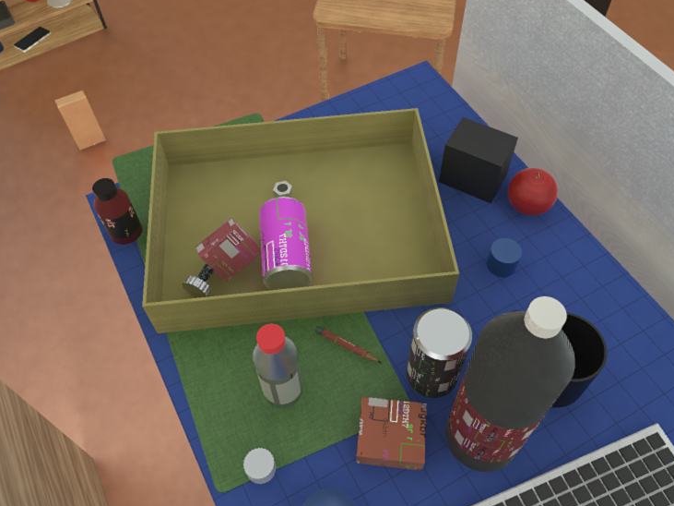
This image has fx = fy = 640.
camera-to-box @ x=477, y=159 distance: 90.9 centimeters.
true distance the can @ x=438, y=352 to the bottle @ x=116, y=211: 48.0 centimeters.
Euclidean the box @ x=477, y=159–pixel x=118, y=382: 132.6 centimeters.
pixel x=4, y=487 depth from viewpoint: 102.5 centimeters.
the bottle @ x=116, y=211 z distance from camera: 87.6 centimeters.
